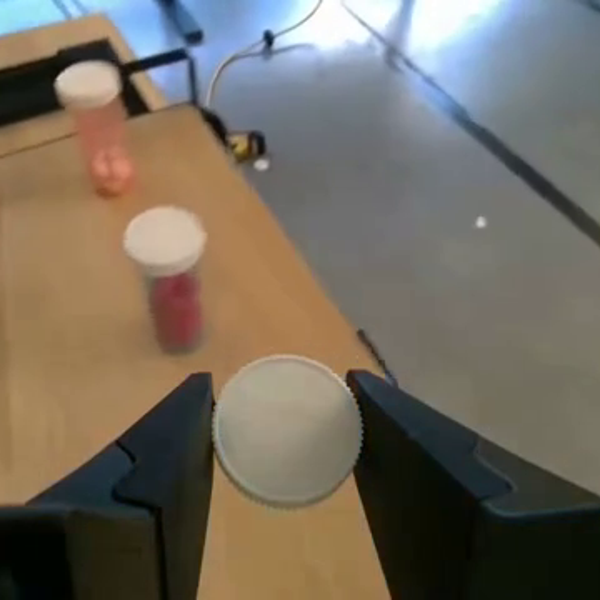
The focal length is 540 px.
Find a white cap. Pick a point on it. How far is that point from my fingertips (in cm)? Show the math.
Where the fingertips would meet: pixel (289, 392), depth ≈ 10.9 cm
White cap: pixel (285, 414), depth ≈ 9.3 cm
Ahead = object depth − fingertip depth = 9.3 − 10.9 = -1.6 cm
Right of the fingertips ≈ -0.2 cm
Down from the fingertips ≈ 0.1 cm
Straight-line distance = √(ahead² + right² + down²) = √((-1.6)² + (-0.2)² + 0.1²) = 1.6 cm
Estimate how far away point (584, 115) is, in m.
1.889
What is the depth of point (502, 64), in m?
2.083
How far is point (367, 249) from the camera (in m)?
1.555
